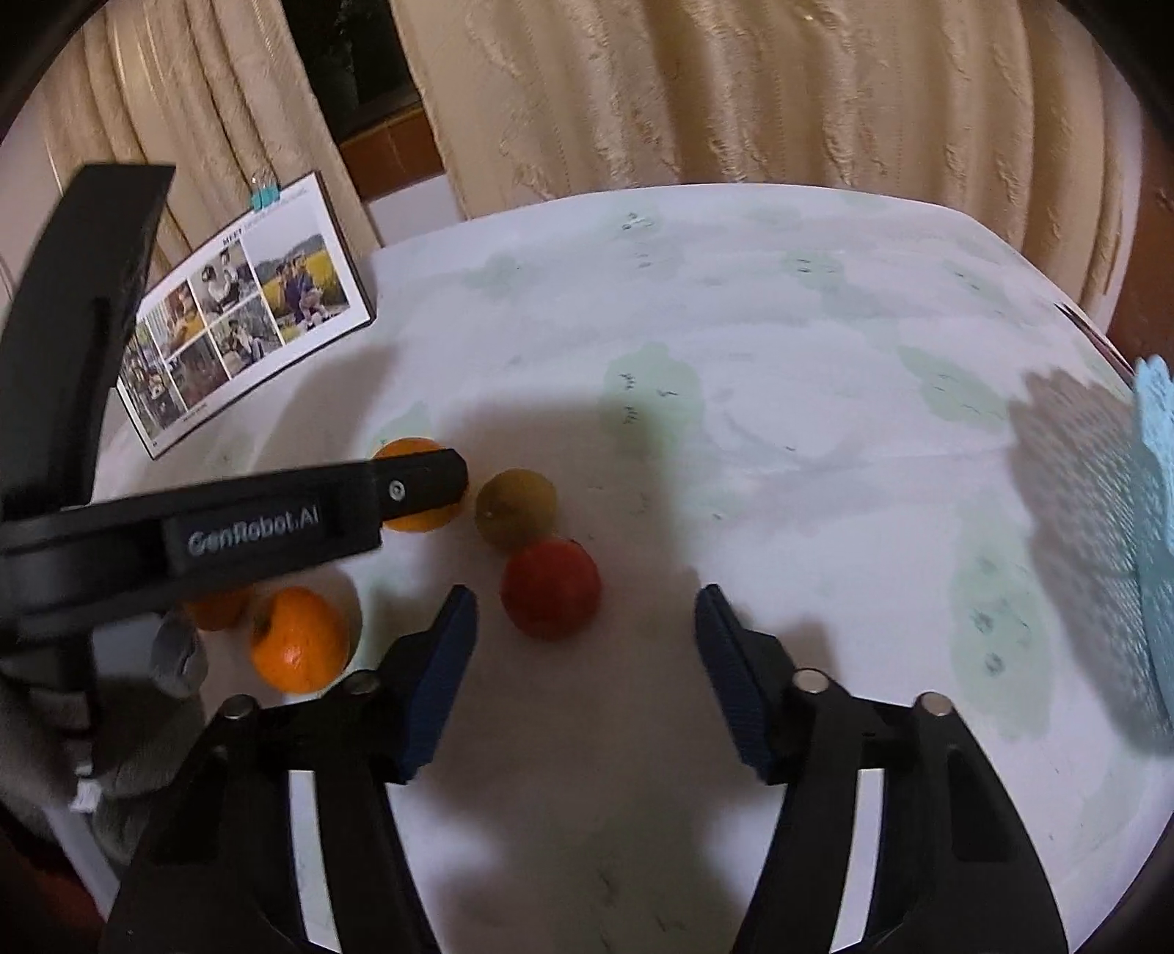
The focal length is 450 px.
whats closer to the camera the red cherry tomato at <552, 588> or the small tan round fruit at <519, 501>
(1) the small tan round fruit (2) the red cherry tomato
(2) the red cherry tomato
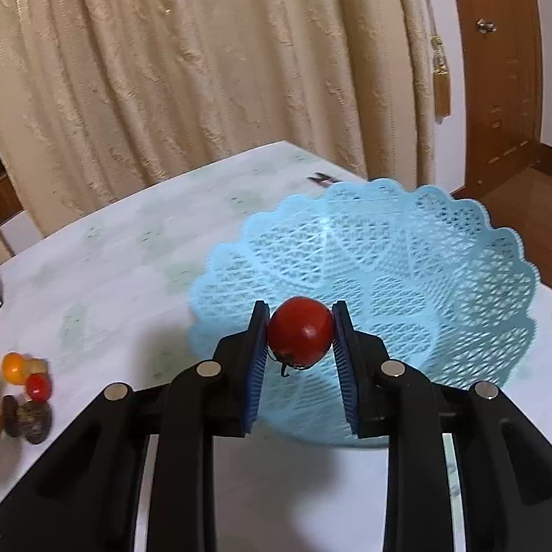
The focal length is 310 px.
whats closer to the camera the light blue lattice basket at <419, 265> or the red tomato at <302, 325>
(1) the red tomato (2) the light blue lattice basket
(1) the red tomato
